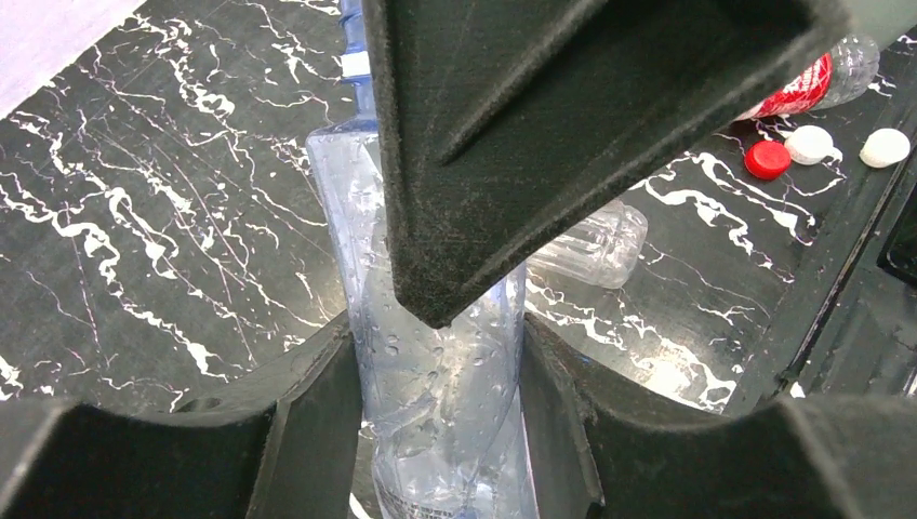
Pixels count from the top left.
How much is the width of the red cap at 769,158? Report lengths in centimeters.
3.6 cm.
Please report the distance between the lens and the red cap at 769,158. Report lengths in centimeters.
38.6 cm.
